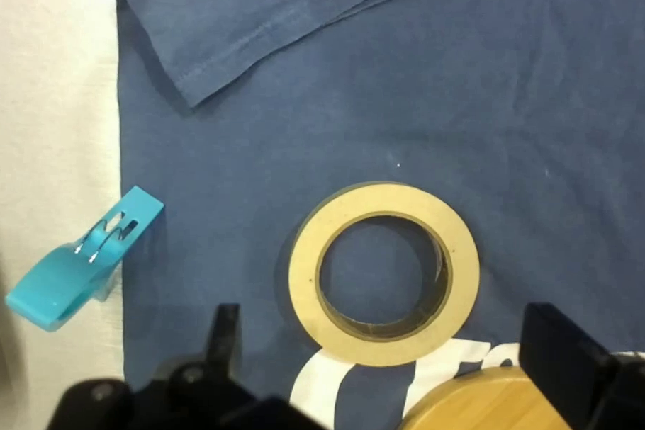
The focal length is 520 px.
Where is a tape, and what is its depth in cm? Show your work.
Pixel: (388, 344)
Opposite edges: (288, 274), (478, 274)
Span in the image = 478 - 288 = 190 px
Real span ≈ 11.3 cm
Depth = focal length × real span / span in the image = 520 × 11.3 / 190 = 30.9 cm
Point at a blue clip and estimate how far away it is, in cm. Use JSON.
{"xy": [66, 279], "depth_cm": 24.1}
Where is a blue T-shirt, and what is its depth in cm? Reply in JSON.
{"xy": [536, 107], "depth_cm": 30.8}
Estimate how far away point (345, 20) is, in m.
0.298
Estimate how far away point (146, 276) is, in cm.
34.0
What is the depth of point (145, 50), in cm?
30.6
